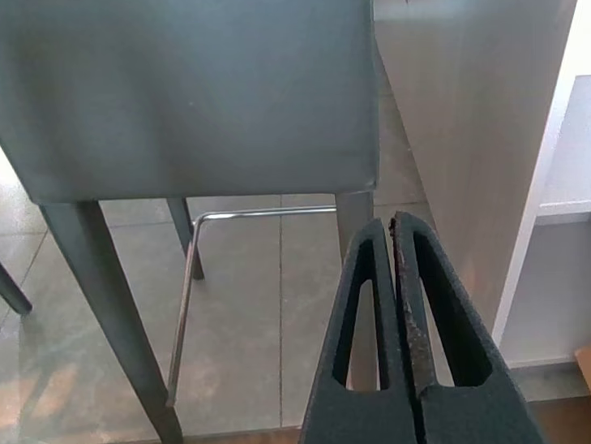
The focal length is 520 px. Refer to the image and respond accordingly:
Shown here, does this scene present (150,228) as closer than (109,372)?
No

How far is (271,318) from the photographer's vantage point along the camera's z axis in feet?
3.575

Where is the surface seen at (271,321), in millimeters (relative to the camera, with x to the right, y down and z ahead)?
(-45, 206, 1082)

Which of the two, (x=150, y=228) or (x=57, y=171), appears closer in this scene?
(x=57, y=171)

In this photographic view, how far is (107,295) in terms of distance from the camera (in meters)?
0.674

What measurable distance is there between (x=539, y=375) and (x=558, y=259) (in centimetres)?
22.8

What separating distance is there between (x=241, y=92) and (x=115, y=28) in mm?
111

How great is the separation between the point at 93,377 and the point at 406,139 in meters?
1.031

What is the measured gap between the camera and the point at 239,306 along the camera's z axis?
1124mm

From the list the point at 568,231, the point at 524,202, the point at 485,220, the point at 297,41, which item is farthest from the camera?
the point at 568,231

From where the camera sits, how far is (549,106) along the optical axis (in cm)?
51.6

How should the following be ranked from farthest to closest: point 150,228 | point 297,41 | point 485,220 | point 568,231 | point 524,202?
point 150,228 → point 568,231 → point 485,220 → point 524,202 → point 297,41

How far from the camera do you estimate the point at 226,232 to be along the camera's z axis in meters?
1.308

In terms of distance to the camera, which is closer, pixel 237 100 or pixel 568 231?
pixel 237 100

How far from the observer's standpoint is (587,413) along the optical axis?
844 millimetres

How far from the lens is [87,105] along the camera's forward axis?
0.503 meters

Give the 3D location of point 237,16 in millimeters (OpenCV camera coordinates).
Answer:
(-44, -166, 442)

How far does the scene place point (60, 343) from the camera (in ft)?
3.612

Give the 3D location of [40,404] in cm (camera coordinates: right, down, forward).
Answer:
(-46.4, 33.7, 99.6)

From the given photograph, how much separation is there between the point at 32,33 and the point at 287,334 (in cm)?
72.9

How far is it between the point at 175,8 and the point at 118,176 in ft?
0.612

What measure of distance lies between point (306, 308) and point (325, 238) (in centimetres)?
22.0

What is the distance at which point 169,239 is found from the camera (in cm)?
131.4
